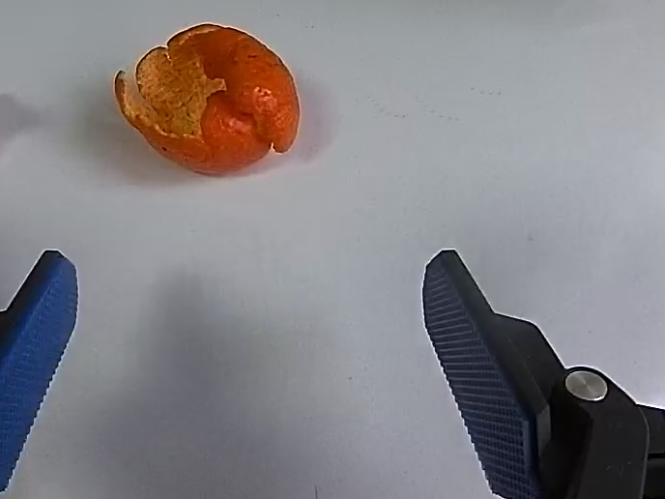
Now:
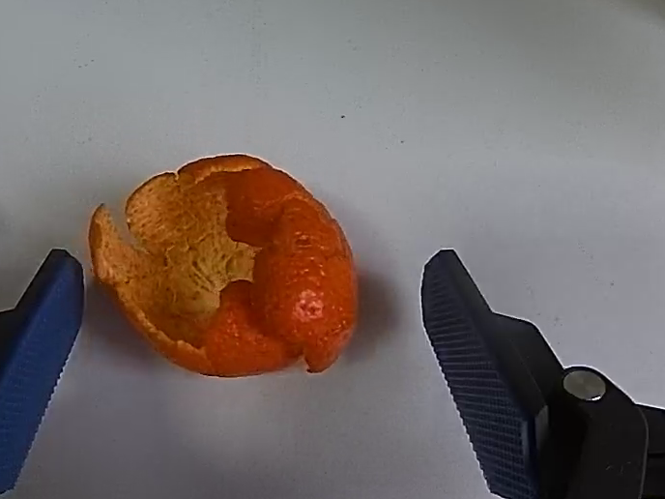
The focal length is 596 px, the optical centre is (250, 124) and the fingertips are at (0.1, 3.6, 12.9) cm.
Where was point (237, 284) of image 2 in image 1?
[215, 93]
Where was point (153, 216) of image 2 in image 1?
[154, 80]
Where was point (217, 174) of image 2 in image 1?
[192, 38]
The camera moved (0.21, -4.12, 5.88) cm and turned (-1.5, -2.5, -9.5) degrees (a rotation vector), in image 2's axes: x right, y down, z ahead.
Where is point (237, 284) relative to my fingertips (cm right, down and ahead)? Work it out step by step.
In image 1: (215, 93)
Lens distortion: small
With the camera's turn undone = (215, 93) rotated by (1.5, 2.5, 9.5) degrees = (248, 74)
Disparity in y = 74 - 284 = -210 px
Pixels from centre = 74 - 124 = -50 px
Depth = (focal length × move down - pixels from centre × move ahead) / disparity = (596 × (-4.12) - (-50) × 5.88) / (-210) = (-2455.52 - (-294)) / (-210) = -2161.52 / (-210) = 10.3 cm
Right of the camera = (x - centre x) × depth / focal length = (237 - 250) × 10.3 / 596 = -0.2 cm
Down from the camera = (y - centre y) × depth / focal length = (284 - 124) × 10.3 / 596 = 2.8 cm
From the fingertips = (right, down, depth) - fingertips = (-0.2, 2.8, 10.3) - (0.1, 3.6, 12.9) = (-0.3, -0.8, -2.6) cm
Would closing now pinch that exact spot? maybe
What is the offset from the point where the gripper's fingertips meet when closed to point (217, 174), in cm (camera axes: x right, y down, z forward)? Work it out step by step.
In image 1: (192, 38)
Lens distortion: small
With the camera's turn undone = (192, 38) rotated by (1.5, 2.5, 9.5) degrees = (234, 16)
Disparity in y = 16 - 174 = -158 px
Pixels from centre = 16 - 124 = -108 px
Depth = (focal length × move down - pixels from centre × move ahead) / disparity = (596 × (-4.12) - (-108) × 5.88) / (-158) = (-2455.52 - (-635.04)) / (-158) = -1820.48 / (-158) = 11.5 cm
Right of the camera = (x - centre x) × depth / focal length = (217 - 250) × 11.5 / 596 = -0.6 cm
Down from the camera = (y - centre y) × depth / focal length = (174 - 124) × 11.5 / 596 = 1.0 cm
From the fingertips = (right, down, depth) - fingertips = (-0.6, 1.0, 11.5) - (0.1, 3.6, 12.9) = (-0.7, -2.6, -1.4) cm
Would closing now pinch that exact spot? no
